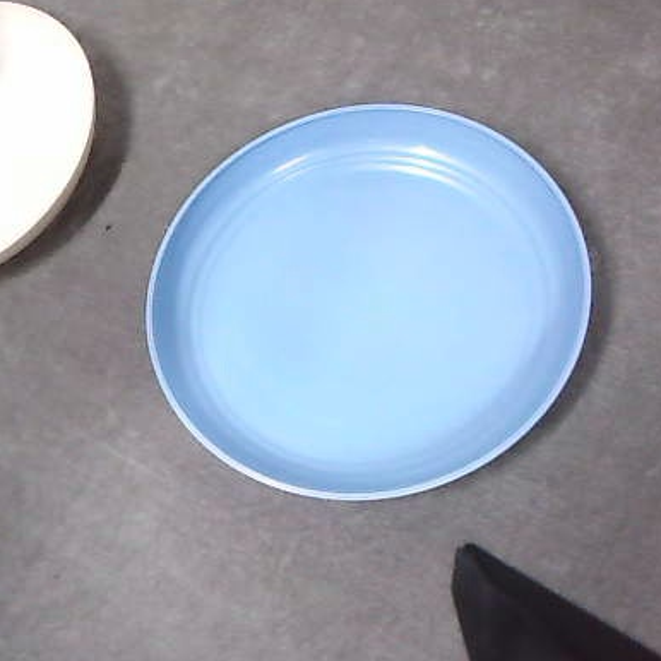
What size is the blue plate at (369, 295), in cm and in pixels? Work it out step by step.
True span ≈ 19.9 cm
Opposite edges: (156, 373), (580, 231)
Span in the image = sqrt((580 - 156)^2 + (373 - 231)^2) = 447 px
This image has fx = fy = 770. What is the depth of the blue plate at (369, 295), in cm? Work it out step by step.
Depth = focal length * true span / span in the image = 770 * 19.9 / 447 = 34.3 cm
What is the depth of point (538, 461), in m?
0.333
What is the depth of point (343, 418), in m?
0.357
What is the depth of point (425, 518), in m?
0.336
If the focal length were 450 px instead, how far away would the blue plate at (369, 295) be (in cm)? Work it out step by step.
Depth = focal length * true span / span in the image = 450 * 19.9 / 447 = 20.0 cm
